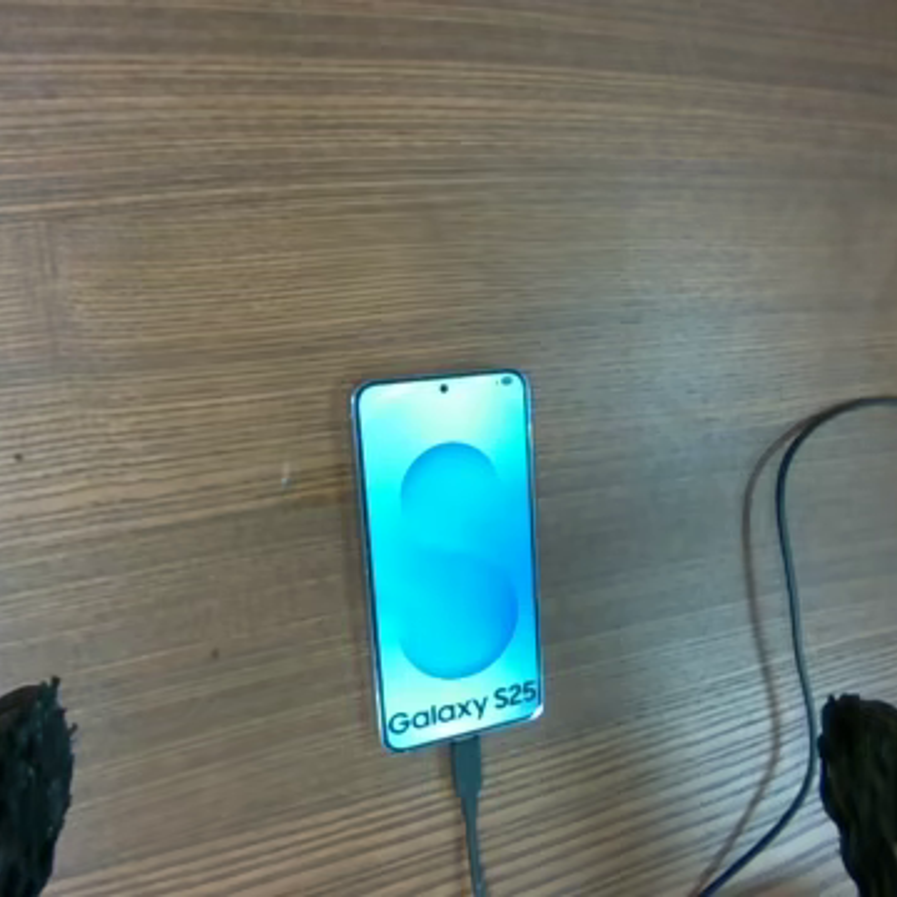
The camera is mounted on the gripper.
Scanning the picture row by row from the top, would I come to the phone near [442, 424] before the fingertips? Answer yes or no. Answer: Yes.
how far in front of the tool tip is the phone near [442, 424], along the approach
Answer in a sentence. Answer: Depth-wise, along the approach, the phone near [442, 424] lies in front of the fingers by 8.2 in.
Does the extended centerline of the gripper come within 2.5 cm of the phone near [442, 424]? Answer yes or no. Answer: no
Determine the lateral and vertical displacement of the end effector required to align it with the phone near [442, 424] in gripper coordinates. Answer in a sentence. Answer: The alignment correction needed for the phone near [442, 424] in the gripper's frame is 0.3 in left and 2.1 in down.
